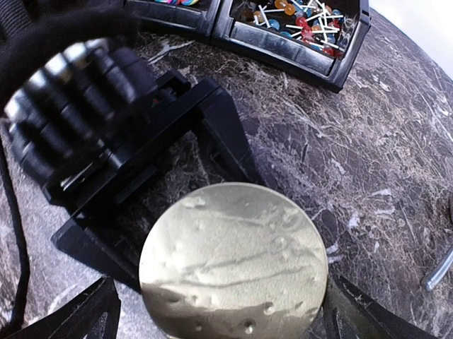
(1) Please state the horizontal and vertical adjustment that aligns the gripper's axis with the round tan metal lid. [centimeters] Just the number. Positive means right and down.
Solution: (1, -1)
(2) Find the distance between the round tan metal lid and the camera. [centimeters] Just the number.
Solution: 10
